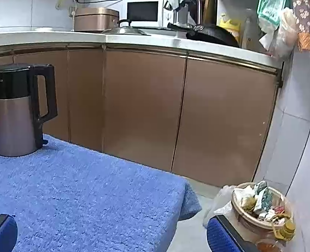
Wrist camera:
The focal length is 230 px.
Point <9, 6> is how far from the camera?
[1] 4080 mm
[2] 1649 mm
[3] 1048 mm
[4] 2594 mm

[3] 1048 mm

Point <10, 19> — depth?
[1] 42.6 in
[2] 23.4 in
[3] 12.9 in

[1] 42.6 in

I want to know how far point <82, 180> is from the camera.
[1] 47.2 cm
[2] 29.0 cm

[1] 47.2 cm

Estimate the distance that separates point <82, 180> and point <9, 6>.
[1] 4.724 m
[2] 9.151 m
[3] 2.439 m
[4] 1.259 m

[4] 1.259 m

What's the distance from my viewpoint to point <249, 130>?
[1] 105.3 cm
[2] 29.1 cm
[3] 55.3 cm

[1] 105.3 cm

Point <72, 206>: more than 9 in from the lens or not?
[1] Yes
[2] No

[1] Yes

